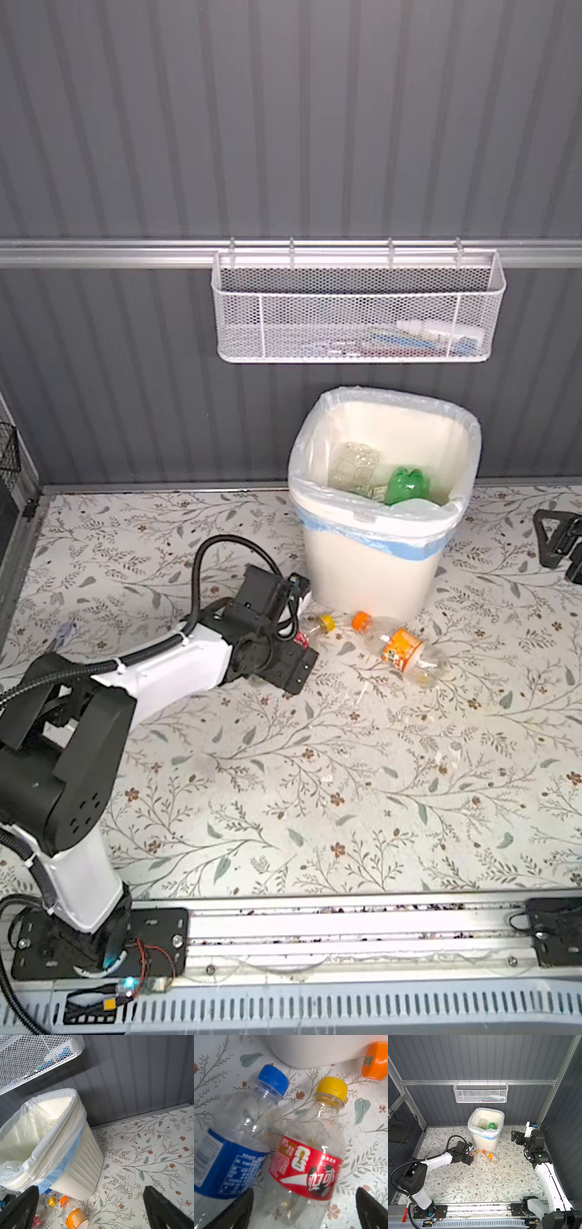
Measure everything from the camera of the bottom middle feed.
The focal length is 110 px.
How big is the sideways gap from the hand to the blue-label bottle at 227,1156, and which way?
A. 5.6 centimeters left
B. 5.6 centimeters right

A

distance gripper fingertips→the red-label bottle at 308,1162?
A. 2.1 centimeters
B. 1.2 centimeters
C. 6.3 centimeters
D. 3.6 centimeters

D

